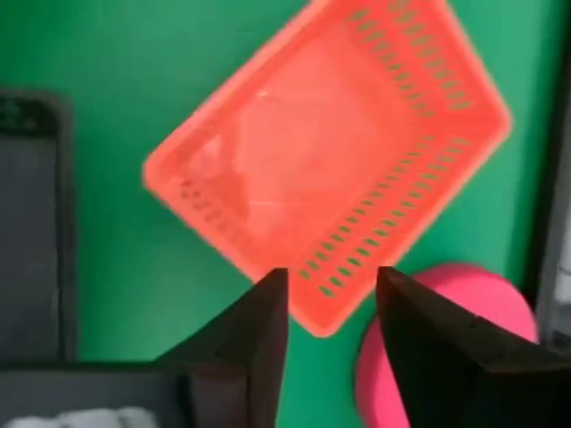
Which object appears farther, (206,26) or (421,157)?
(421,157)

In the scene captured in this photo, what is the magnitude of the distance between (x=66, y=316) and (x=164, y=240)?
6.7cm

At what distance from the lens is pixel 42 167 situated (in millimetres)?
183

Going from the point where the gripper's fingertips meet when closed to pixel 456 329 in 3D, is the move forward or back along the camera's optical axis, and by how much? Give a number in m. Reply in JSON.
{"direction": "back", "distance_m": 0.041}

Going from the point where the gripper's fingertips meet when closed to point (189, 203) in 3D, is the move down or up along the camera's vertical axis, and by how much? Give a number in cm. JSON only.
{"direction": "up", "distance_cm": 2.4}

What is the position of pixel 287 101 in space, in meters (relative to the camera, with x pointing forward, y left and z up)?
(0.218, -0.001, 0.063)

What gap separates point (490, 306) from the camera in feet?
0.870

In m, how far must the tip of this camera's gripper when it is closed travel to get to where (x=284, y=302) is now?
0.026

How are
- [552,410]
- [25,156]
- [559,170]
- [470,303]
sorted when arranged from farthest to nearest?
[559,170] → [470,303] → [25,156] → [552,410]

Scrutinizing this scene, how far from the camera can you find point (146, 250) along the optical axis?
0.206m

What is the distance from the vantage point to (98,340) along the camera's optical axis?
204 mm

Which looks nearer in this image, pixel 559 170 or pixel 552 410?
pixel 552 410

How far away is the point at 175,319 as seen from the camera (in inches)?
8.53

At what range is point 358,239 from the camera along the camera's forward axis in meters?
0.218

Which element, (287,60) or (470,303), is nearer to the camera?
(287,60)

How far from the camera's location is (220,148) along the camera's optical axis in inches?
8.23

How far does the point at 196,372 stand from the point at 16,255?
190mm

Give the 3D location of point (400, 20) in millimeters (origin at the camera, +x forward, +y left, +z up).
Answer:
(200, -60, 101)

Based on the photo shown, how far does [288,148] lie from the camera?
22.3cm

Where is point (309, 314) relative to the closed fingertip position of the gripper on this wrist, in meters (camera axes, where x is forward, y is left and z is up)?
(0.072, 0.002, -0.028)

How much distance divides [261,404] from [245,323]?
1.4 centimetres

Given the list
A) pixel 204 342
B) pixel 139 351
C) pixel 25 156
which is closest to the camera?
pixel 204 342

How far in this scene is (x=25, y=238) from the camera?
0.184 meters

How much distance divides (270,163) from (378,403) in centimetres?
16.5

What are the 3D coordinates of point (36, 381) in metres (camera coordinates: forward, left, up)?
(0.036, 0.023, -0.015)

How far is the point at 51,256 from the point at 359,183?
0.173 meters

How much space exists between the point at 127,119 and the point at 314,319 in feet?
0.439
